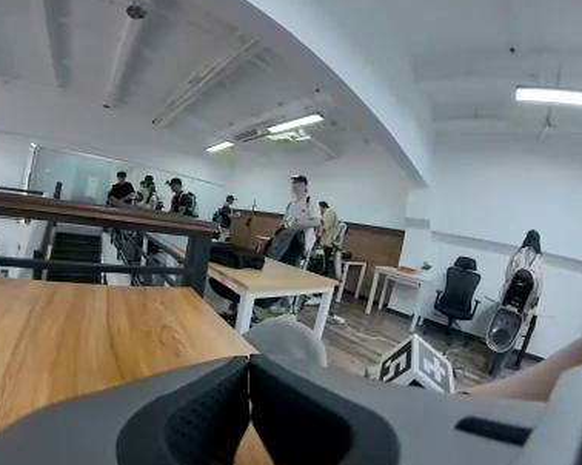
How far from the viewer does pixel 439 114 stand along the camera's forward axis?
10.801 feet

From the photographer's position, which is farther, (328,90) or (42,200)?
(328,90)

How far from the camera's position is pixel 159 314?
503mm

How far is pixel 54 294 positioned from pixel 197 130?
19.714 ft

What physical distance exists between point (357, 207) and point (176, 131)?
16.060ft

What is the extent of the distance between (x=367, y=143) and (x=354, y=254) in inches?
88.21

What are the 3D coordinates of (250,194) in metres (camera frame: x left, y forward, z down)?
(1.002, 5.681, -0.955)

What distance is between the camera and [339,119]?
407.9 cm

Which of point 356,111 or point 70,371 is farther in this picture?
point 356,111

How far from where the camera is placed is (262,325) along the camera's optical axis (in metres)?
0.632

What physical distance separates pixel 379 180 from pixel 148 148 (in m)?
5.416

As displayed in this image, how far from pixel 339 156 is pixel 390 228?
1.878 m

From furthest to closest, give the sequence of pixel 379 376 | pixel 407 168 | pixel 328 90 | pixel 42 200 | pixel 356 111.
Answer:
pixel 407 168 > pixel 356 111 > pixel 328 90 > pixel 42 200 > pixel 379 376

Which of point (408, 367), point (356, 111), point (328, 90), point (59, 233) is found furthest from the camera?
point (59, 233)

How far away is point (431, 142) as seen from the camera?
3.352 metres

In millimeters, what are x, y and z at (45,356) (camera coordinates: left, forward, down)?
(387, 215, 201)

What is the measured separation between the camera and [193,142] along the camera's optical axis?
5529mm

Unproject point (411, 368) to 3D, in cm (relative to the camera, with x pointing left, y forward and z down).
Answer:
(-11.4, 18.5, 12.1)

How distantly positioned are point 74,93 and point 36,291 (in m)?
6.356

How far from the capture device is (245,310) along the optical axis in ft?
3.442

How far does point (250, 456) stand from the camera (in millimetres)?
205

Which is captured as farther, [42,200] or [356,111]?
[356,111]

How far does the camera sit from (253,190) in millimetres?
5675
